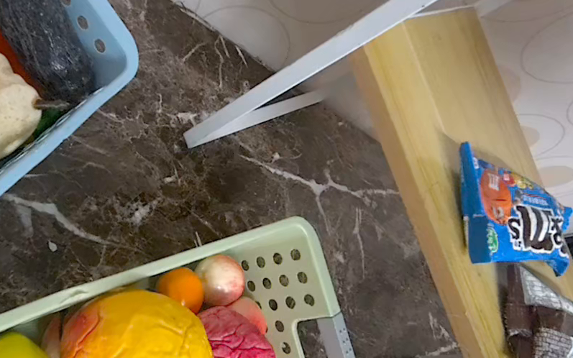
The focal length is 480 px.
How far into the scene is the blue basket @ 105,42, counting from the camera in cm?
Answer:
24.9cm
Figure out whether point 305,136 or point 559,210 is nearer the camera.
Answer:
point 559,210
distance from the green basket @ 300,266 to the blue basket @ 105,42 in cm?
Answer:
18.4cm
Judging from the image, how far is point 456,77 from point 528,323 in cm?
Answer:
15.2cm
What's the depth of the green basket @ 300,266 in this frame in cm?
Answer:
33.1cm
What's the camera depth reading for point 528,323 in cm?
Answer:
31.0cm
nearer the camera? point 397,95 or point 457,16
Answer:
point 397,95
